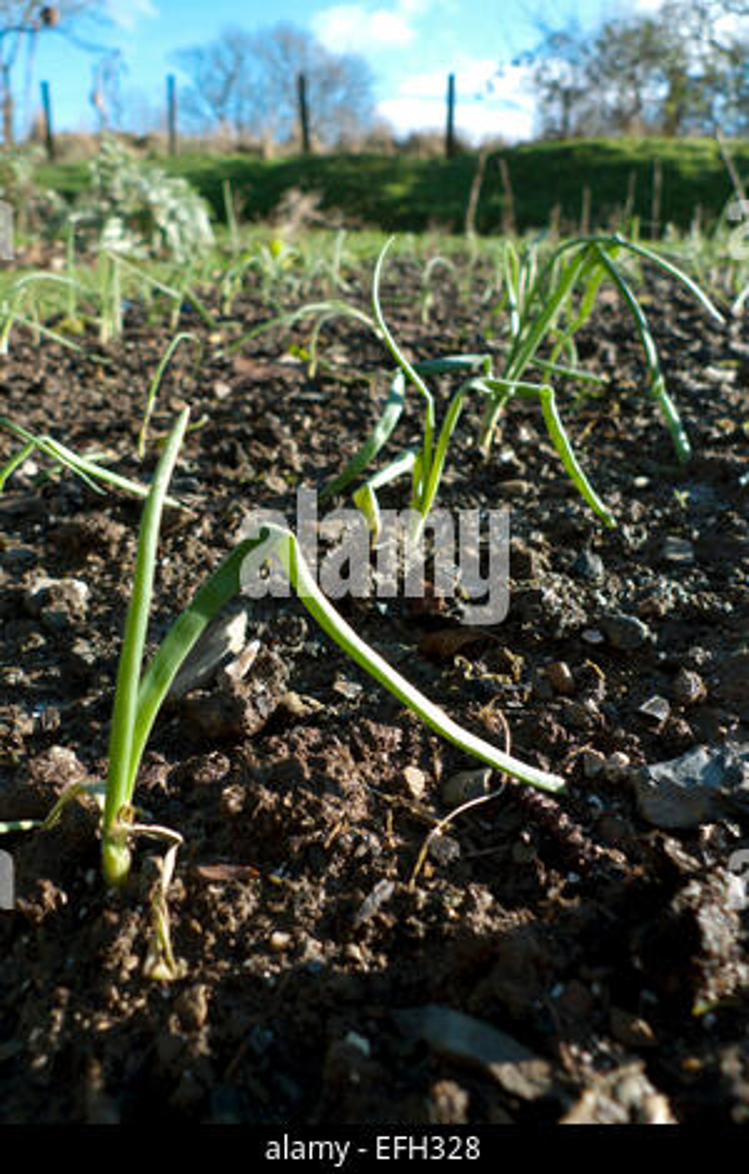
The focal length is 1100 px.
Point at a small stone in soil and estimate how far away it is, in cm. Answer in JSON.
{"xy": [478, 1047], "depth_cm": 32.1}
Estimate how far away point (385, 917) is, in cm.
36.7
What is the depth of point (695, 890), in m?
0.35
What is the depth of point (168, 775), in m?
0.42
